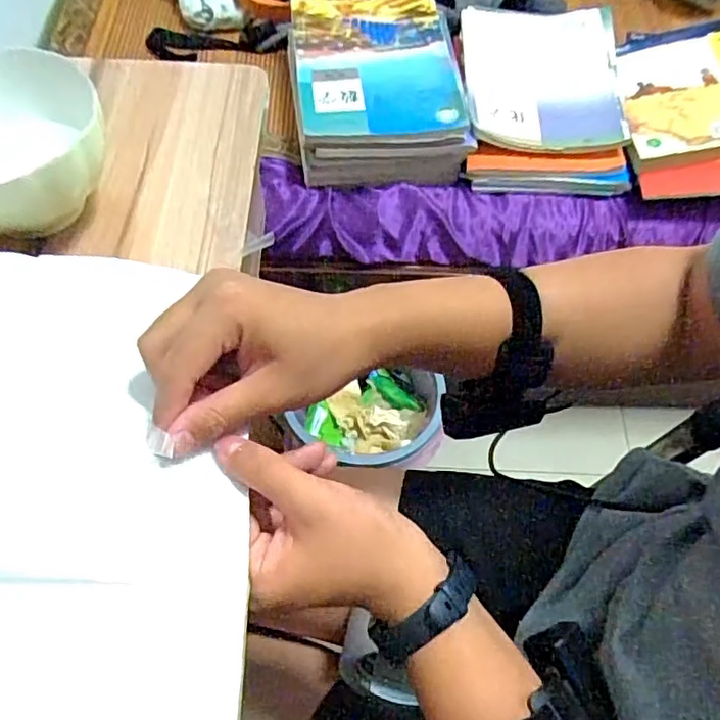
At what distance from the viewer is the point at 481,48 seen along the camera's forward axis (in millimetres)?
966

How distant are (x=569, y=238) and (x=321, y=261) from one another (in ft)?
1.148

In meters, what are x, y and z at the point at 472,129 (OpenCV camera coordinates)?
(0.149, -0.299, 0.834)

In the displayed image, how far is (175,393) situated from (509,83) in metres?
0.778

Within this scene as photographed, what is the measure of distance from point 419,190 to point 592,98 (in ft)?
0.914

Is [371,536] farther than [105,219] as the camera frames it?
No

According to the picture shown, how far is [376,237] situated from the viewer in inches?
33.47

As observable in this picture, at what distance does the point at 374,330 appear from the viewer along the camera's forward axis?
1.105 feet

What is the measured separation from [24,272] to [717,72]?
95.7 centimetres

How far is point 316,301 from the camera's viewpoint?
1.112ft

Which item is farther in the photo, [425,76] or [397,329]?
[425,76]

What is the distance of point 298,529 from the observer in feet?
0.943

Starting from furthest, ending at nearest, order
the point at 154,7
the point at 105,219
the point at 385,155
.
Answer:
the point at 154,7
the point at 385,155
the point at 105,219

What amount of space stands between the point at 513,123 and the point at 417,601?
764mm

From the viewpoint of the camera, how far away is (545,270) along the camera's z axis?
40.8cm

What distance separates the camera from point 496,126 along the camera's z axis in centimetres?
87.9

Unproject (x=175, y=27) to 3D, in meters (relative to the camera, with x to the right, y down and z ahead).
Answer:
(-0.291, -0.512, 1.003)

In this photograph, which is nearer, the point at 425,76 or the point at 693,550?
the point at 693,550

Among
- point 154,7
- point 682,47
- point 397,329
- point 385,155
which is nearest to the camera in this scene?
point 397,329

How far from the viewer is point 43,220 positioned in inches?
14.92

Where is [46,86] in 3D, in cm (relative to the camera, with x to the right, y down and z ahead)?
(-20.7, -17.7, 41.8)

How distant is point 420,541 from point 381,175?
651 mm

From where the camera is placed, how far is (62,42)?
90.8cm
